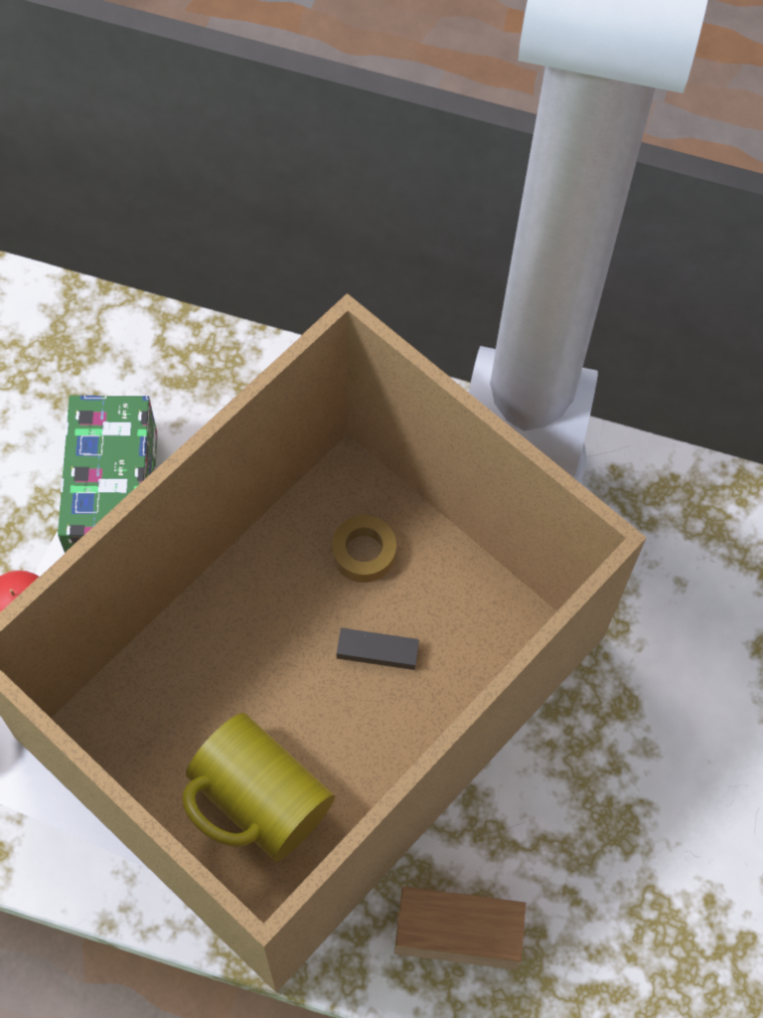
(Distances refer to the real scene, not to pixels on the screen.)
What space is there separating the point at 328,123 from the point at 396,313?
0.951 feet

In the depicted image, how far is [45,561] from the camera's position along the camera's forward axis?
145.2cm

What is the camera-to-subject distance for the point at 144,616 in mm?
1407

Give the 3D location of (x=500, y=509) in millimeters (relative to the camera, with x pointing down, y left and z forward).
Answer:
(0, -96, 1369)

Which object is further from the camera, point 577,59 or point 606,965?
point 606,965

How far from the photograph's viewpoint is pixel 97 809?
51.03 inches

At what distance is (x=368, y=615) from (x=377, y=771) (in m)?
0.136

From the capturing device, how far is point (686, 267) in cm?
146.3

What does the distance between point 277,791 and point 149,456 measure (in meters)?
0.321

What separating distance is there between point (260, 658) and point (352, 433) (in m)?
0.220

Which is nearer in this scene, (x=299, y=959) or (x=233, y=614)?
(x=299, y=959)

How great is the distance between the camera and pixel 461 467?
136.5 centimetres

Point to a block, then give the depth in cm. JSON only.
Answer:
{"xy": [378, 648], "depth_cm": 140.8}

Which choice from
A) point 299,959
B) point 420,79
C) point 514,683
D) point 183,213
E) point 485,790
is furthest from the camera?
point 420,79

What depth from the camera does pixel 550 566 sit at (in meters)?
1.377

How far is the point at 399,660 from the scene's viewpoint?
1.405m

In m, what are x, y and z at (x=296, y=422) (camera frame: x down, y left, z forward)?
(-0.071, 0.070, 1.381)

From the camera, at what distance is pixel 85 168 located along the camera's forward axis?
5.295 ft
